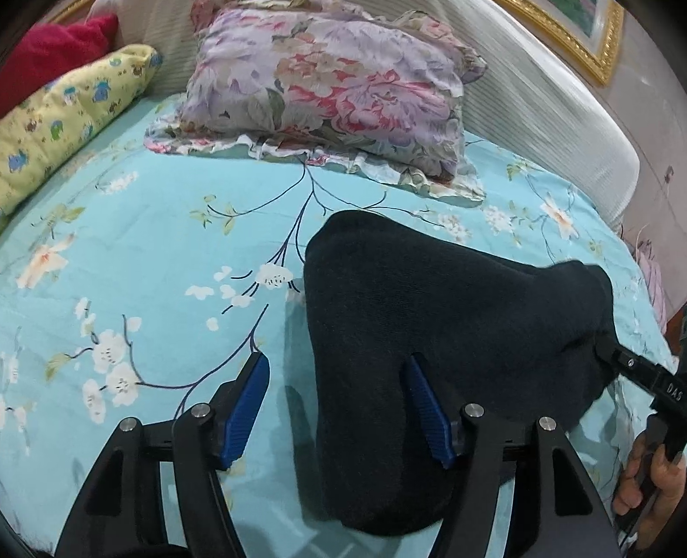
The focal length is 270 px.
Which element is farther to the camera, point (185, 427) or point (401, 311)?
point (401, 311)

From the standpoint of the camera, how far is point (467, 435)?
64 mm

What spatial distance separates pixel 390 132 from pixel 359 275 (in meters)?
0.237

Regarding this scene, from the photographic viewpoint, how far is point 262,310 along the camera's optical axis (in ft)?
0.533

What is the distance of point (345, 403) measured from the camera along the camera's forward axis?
0.102 metres

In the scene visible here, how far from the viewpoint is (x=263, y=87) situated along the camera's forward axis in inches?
9.51

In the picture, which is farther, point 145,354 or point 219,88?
point 219,88

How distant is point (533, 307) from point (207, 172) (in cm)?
30.3

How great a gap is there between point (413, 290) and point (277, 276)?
0.309 ft

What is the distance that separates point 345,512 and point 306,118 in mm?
339

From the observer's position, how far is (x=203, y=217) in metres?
0.199

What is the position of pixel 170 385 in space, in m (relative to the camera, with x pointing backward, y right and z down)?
(-0.118, -0.095, 0.058)

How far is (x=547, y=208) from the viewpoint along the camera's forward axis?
0.377 meters

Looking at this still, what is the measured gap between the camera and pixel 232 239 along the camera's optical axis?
0.628ft

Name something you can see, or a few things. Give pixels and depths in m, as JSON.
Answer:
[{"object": "floral pillow", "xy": [333, 91], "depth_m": 0.254}, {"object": "turquoise floral bedspread", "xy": [146, 264], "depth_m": 0.157}, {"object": "dark pants", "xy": [429, 325], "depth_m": 0.128}]

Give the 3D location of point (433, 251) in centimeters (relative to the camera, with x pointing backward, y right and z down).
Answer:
(-14.0, 4.9, -1.5)

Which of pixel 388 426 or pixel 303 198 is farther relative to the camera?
pixel 303 198

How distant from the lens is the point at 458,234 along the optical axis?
10.81 inches
